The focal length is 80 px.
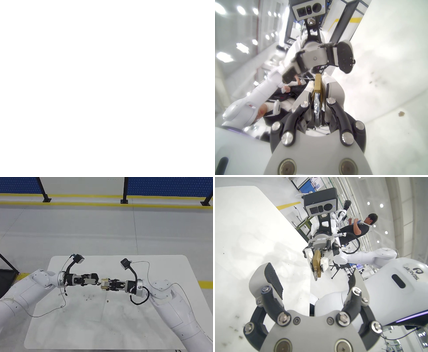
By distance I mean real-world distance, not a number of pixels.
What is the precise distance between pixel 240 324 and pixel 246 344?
4.7 cm

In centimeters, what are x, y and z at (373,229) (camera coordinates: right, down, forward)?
(348.2, -214.3, 463.8)

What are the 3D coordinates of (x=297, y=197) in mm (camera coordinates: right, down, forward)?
(-932, -3479, 3900)

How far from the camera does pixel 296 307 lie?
1.092 ft

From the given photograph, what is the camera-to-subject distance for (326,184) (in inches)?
167.14

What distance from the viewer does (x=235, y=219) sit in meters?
0.263

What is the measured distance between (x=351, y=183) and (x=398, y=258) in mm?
5769

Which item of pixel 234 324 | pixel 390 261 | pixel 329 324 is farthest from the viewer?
pixel 390 261

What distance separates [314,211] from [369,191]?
18.754ft

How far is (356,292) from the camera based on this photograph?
84 mm

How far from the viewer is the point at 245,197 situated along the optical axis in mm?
341

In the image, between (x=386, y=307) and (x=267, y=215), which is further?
(x=267, y=215)

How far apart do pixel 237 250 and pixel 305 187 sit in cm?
613.7

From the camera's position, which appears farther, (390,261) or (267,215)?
(267,215)

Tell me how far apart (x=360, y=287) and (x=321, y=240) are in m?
0.145

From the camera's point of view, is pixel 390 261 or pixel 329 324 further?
pixel 390 261

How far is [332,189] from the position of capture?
140 millimetres

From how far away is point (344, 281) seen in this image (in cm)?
459.9

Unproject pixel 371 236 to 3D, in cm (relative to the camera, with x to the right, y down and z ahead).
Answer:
(349.8, -177.9, 483.1)

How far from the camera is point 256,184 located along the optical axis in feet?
5.020

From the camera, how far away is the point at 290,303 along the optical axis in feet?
1.038

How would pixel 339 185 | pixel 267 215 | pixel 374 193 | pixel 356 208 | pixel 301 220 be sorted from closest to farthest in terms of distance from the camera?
pixel 267 215 → pixel 301 220 → pixel 374 193 → pixel 339 185 → pixel 356 208

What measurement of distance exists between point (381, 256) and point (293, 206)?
139.87 inches
